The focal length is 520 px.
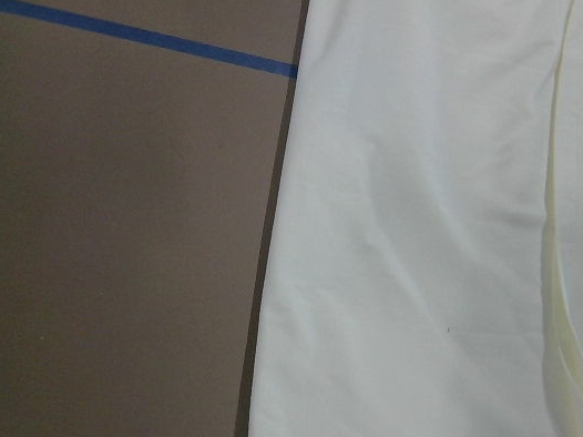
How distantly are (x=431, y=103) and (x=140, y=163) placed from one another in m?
0.220

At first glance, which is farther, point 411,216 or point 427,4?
point 427,4

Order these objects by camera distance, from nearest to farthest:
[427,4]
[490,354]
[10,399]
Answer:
[10,399], [490,354], [427,4]

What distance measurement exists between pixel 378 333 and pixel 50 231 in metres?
0.235

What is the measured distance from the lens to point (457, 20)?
16.23 inches

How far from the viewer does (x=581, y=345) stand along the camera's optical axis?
1.265ft

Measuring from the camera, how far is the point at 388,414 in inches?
14.06

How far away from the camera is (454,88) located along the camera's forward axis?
0.401 m

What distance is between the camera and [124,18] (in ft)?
1.222

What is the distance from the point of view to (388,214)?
1.240ft

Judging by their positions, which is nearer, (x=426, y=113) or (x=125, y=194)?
(x=125, y=194)

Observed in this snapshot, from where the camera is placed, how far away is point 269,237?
0.368 metres

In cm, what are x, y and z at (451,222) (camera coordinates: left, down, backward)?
(-12.1, 0.3, -38.5)

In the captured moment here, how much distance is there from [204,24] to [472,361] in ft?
1.031

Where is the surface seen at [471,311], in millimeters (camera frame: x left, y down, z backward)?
(-134, 69, -379)

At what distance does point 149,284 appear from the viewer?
352 millimetres

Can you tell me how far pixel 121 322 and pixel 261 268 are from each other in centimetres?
10.0

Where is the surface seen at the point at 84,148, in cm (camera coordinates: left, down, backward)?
(14.0, -4.8, -35.7)

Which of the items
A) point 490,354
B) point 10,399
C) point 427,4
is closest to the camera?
point 10,399

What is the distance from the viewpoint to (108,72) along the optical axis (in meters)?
0.366

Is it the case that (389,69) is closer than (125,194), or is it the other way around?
(125,194)

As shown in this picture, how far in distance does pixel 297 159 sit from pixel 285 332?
0.123 metres

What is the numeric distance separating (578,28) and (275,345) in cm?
36.0
